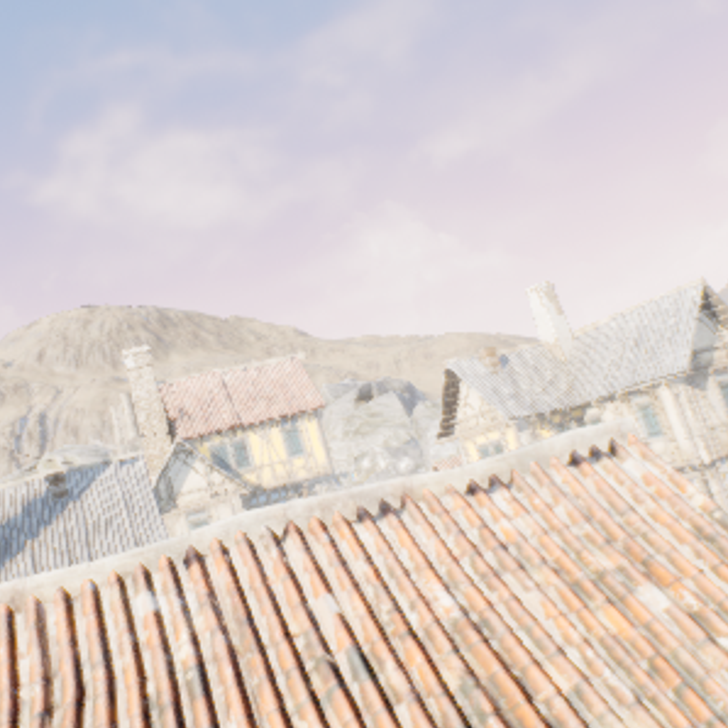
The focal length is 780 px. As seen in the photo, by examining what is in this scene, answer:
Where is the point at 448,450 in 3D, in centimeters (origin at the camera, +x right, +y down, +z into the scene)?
(663, 746, 6839)

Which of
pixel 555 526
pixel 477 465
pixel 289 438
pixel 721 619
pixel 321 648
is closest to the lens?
pixel 321 648

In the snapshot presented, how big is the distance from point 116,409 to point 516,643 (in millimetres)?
76364

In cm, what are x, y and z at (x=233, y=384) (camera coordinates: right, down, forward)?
(-634, 107, 3644)

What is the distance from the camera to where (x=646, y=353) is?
3016 cm

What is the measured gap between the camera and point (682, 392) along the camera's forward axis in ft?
94.0

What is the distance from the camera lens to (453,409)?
111 feet

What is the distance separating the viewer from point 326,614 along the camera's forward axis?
5172 millimetres

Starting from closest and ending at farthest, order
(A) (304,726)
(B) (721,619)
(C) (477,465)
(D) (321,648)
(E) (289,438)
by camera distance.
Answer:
1. (A) (304,726)
2. (D) (321,648)
3. (B) (721,619)
4. (C) (477,465)
5. (E) (289,438)

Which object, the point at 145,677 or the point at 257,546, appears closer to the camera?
the point at 145,677

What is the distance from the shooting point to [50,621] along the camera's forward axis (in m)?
5.01

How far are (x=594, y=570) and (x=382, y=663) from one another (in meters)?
1.67

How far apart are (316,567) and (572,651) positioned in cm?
167

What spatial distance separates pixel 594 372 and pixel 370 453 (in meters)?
41.9

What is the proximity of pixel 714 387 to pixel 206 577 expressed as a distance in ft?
89.9

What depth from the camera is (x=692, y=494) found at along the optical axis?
6.33m

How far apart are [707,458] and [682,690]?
2531 centimetres

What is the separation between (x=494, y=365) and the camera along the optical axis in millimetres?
32713

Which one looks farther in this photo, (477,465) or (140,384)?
(140,384)

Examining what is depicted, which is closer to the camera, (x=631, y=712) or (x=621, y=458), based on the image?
(x=631, y=712)

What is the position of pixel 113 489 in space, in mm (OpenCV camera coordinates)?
(-7878, 3984, 23606)

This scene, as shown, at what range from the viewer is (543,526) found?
6010 millimetres

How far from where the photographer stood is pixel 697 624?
17.4 ft
